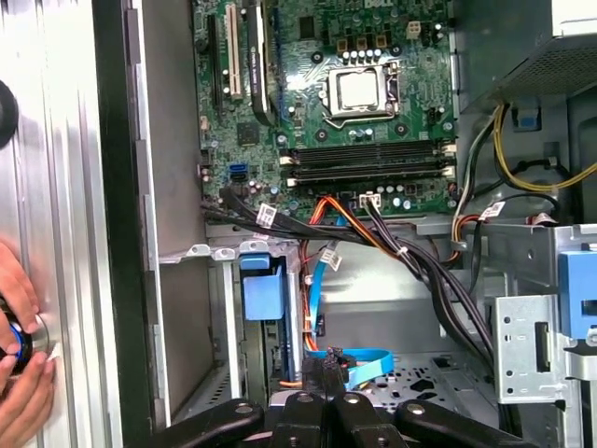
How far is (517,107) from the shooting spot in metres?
0.342

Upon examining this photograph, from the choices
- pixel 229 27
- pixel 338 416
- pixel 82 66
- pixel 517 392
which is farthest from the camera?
pixel 82 66

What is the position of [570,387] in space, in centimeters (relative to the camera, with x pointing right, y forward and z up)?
(15.1, 20.3, -8.9)

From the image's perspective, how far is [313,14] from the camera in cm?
35.2

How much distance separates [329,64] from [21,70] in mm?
335

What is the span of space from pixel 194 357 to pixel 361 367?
19.0cm

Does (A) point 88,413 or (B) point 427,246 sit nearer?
(B) point 427,246

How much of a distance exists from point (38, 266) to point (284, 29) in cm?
36.4

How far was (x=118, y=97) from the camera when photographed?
0.680 feet

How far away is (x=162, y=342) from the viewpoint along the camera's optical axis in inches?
8.50

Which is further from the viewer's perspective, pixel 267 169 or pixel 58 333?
pixel 58 333

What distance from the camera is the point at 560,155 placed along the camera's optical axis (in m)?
0.344

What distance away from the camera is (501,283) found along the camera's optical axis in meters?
0.291

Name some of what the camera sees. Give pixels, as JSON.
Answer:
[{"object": "flat blue ribbon cable", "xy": [368, 358]}]

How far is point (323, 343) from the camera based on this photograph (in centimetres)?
37.6

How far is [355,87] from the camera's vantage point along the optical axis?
1.137ft

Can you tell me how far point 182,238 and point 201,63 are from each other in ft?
0.589

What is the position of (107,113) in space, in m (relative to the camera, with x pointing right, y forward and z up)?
(-0.109, 0.208, 0.065)
